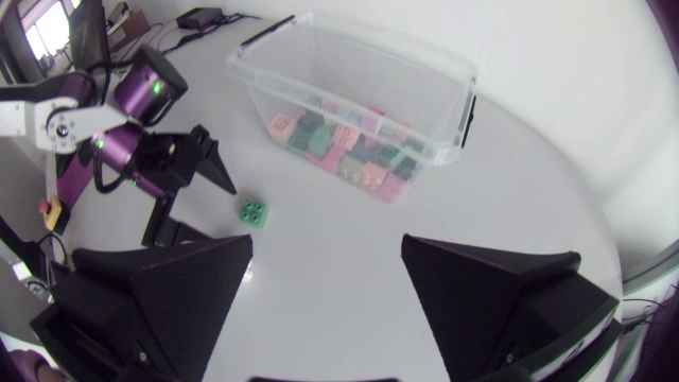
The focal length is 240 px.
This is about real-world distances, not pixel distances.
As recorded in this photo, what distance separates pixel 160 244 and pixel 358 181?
0.265 meters

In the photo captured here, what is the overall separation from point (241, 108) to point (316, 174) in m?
0.227

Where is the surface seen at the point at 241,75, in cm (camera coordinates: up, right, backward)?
(11.9, -10.2, -24.8)

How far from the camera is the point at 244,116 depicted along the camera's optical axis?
0.447 metres

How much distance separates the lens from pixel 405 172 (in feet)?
0.813

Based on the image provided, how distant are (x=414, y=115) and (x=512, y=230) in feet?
0.861

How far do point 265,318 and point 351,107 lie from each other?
0.271 metres

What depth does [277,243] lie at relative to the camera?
32.0 cm

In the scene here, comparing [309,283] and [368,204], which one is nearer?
[309,283]

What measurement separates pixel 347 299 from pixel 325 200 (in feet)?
0.479

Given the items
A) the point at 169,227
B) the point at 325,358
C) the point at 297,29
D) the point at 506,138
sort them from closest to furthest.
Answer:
the point at 169,227 → the point at 325,358 → the point at 297,29 → the point at 506,138

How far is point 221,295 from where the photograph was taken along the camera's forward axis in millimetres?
80

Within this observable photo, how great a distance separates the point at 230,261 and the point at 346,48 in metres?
0.356

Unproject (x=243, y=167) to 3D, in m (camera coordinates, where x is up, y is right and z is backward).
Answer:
(0.019, -0.144, -0.385)

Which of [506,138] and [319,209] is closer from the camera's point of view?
[319,209]

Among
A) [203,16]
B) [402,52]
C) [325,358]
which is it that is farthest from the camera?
[203,16]

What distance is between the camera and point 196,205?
0.349 meters

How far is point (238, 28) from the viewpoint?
690mm

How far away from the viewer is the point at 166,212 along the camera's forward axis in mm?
209

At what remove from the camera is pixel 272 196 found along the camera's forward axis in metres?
0.357

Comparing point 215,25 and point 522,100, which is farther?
point 215,25

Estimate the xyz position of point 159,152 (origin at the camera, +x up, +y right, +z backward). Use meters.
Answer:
(0.024, -0.155, -0.179)

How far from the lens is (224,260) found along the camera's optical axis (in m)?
0.086
